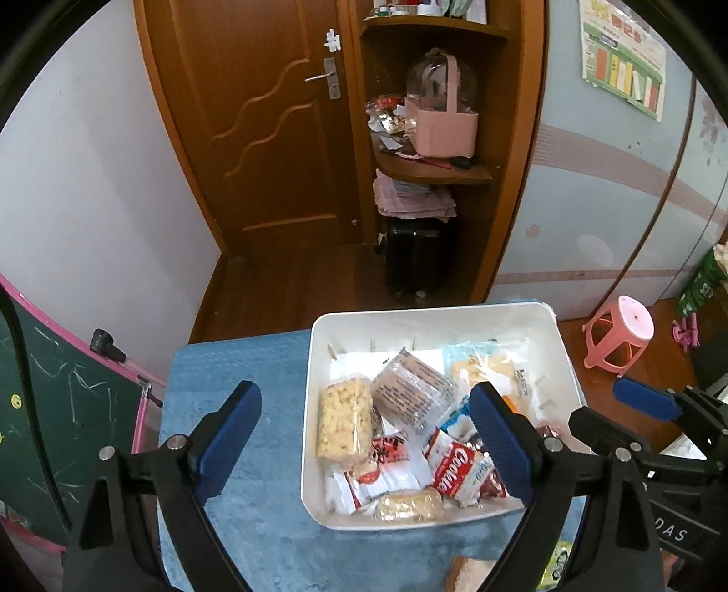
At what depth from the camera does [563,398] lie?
0.887 feet

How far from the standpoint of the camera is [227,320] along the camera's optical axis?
1.30 m

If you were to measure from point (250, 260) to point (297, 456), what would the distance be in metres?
1.43

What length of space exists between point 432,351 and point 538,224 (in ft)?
2.01

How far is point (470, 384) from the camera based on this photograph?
333 millimetres

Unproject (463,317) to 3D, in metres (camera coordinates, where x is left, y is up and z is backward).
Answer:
(-0.131, -0.011, -0.345)

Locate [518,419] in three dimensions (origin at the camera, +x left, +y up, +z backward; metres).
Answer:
(-0.053, -0.038, -0.080)

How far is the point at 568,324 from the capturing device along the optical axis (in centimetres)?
113.7

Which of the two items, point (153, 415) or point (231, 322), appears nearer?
point (153, 415)

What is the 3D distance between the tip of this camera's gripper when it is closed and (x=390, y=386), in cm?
21.1

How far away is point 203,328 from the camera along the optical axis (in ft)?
4.14

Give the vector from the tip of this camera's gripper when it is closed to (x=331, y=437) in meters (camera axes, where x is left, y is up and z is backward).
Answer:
(0.032, -0.100, -0.140)

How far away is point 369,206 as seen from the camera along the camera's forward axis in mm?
1340

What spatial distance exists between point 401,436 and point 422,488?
0.07 metres

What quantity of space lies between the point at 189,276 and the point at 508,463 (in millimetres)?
1442

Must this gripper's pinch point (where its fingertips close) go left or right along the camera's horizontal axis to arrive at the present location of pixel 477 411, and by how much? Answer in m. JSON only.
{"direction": "right", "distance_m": 0.048}

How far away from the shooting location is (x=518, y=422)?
7.9 cm

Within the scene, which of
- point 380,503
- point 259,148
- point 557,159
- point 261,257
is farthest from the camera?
point 261,257

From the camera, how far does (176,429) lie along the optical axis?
0.34m

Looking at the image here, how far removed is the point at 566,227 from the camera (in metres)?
0.69

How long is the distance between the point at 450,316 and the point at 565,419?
0.679 ft

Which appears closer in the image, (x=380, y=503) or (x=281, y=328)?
(x=380, y=503)

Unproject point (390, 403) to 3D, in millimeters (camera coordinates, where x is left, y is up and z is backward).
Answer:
(-33, -113, -320)

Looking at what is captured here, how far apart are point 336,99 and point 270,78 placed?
29.7 centimetres

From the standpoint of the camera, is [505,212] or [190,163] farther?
[190,163]

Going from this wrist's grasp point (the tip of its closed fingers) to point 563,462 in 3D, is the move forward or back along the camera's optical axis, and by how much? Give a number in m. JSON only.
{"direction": "back", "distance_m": 0.075}

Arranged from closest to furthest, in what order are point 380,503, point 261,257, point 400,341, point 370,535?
point 380,503 < point 370,535 < point 400,341 < point 261,257
